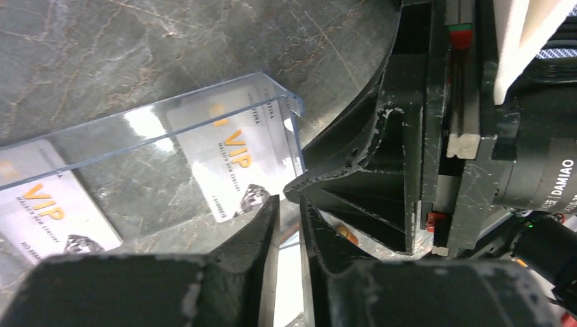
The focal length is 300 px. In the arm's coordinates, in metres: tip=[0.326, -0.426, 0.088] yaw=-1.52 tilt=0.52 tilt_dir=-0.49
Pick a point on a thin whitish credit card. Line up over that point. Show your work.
Thin whitish credit card: at (54, 224)
Where the gripper would land: (260, 147)
Offset right in the picture ≈ -0.140 m
Offset up in the picture ≈ -0.039 m
Picture right, in the arm's axes = (cos(yaw), sin(yaw)) = (cos(-1.52), sin(-1.52)) = (0.051, -0.999)
Picture up, in the arm's axes = (-sin(yaw), cos(yaw)) = (0.999, 0.051)
Move = offset right * picture right + offset up * picture up = -0.140 * (0.051, -0.999) + (-0.039) * (0.999, 0.051) = (-0.046, 0.138) m
Target = tip + move = (0.326, -0.426) + (-0.046, 0.138) = (0.280, -0.288) m
Length of the move = sqrt((-0.046)^2 + 0.138^2) = 0.145 m
Lined up before moving (within 0.02 m)? 0.145 >= 0.02, so no
